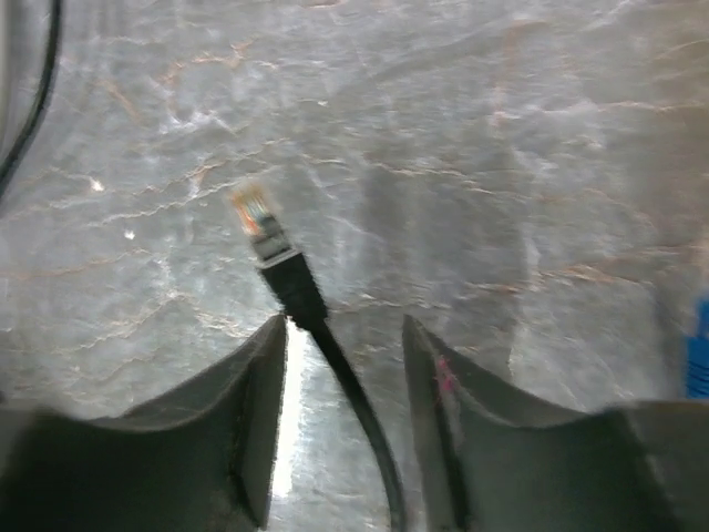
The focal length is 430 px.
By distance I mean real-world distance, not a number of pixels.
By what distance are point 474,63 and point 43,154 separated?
0.198 meters

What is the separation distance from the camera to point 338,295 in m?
0.168

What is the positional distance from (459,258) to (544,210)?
0.110ft

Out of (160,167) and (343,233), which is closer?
(343,233)

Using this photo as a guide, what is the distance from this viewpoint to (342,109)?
0.169m

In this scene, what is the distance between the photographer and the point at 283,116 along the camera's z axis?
0.175 m

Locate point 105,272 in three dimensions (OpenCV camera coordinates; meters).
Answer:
(-0.111, 0.002, 0.194)

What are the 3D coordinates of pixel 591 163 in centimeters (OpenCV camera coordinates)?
(8.2, -3.6, 14.7)

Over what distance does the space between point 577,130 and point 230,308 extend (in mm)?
146

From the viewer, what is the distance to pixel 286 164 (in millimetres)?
174

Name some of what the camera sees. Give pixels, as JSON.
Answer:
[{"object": "loose black cable", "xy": [359, 410]}]

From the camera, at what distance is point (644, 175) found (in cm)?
14.3

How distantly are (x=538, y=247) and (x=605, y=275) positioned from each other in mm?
23

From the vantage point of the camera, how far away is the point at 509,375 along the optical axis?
153 millimetres

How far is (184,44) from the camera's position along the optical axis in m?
0.186

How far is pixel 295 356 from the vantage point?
0.172m

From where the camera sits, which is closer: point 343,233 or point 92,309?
point 343,233

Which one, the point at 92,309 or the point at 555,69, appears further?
the point at 92,309
